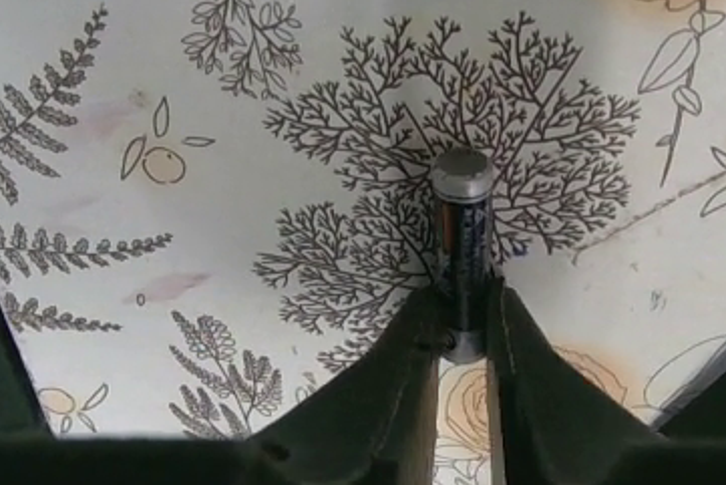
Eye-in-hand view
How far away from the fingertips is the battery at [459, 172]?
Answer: About 3.2 cm.
